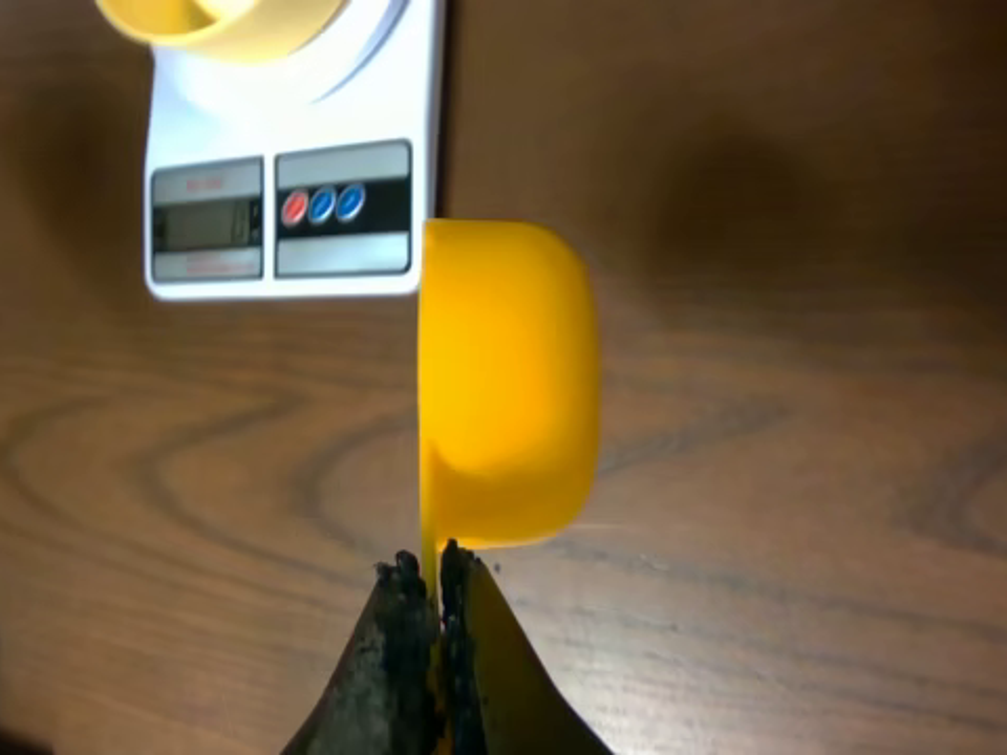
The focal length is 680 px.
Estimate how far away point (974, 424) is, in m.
0.21
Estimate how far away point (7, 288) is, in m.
0.40
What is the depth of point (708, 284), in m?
0.25
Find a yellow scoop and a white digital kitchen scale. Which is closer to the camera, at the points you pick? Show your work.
Yellow scoop: pixel (508, 334), depth ≈ 10.2 cm
White digital kitchen scale: pixel (288, 191), depth ≈ 30.2 cm
Compare the depths: 10.2 < 30.2
Answer: yellow scoop
